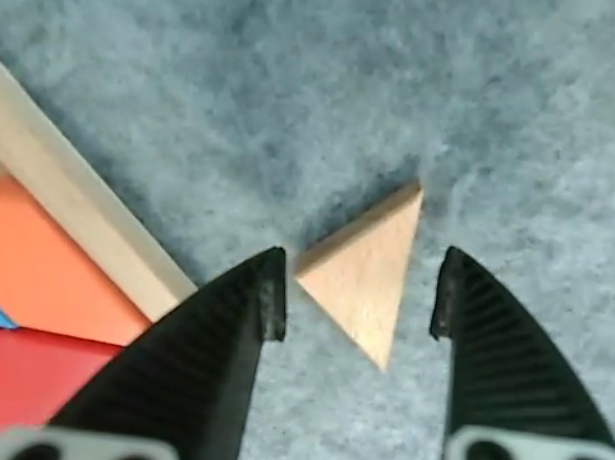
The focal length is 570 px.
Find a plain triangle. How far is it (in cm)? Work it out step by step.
Position in the image: (370, 274)
Endpoints: (301, 254), (405, 276)
Size in the image = sqrt((405 - 301)^2 + (276 - 254)^2) = 106 px
Actual size ≈ 2.4 cm
Distance from the camera = focal length * actual size / size in the image = 570 * 2.4 / 106 = 12.9 cm
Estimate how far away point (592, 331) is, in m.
0.142
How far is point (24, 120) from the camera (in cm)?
11.6
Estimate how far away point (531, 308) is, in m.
0.140
